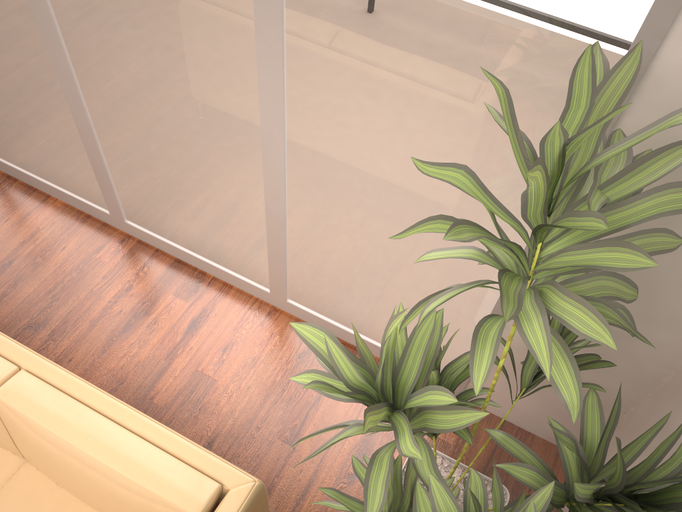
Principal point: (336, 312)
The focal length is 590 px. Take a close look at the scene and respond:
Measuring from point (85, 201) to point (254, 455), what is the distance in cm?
172

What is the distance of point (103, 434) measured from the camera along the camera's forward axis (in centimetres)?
183

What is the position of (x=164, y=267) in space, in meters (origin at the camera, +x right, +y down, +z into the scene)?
(-0.94, -0.25, 3.20)

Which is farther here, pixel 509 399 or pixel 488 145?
pixel 509 399

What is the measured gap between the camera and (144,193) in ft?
9.43

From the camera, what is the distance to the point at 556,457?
2.76 meters

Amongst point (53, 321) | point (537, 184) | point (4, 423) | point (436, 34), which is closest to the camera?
point (537, 184)

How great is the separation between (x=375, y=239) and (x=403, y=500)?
97cm

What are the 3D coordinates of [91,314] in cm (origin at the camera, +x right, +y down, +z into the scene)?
(-126, 1, 301)

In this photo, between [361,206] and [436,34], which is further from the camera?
[361,206]

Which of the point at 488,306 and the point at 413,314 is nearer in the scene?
the point at 413,314

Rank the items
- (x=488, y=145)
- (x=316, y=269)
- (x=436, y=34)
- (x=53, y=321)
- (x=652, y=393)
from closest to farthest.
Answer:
(x=436, y=34) < (x=488, y=145) < (x=652, y=393) < (x=316, y=269) < (x=53, y=321)

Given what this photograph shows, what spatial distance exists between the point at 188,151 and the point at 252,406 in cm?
119

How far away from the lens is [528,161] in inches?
45.6

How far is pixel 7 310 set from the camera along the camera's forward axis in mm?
2995

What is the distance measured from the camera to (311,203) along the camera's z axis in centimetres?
231

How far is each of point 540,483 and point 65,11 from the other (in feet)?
7.44

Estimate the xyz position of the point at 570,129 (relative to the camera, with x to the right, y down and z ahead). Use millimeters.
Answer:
(422, -332, 1061)

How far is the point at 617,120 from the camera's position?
149cm

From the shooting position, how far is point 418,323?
1326 millimetres

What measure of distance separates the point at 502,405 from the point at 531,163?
5.58 feet

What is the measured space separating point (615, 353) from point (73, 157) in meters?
2.64

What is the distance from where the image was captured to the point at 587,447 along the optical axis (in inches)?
62.0
